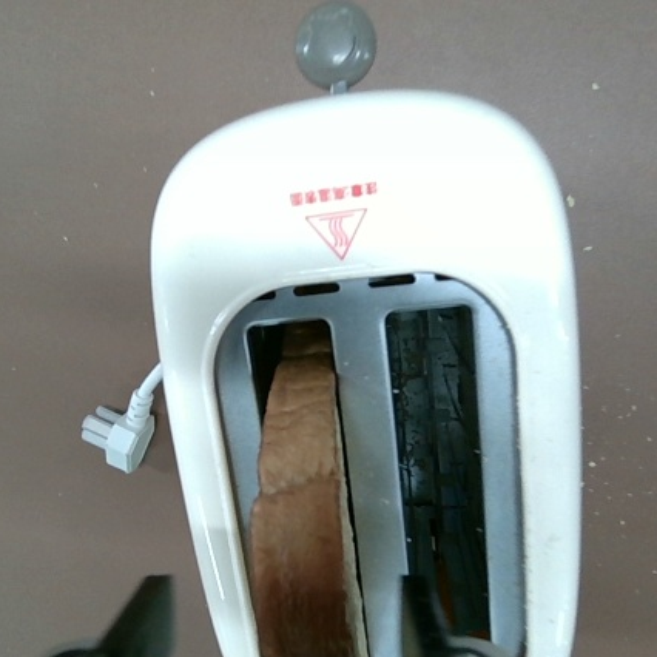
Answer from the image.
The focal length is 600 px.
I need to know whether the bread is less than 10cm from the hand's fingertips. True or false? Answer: True.
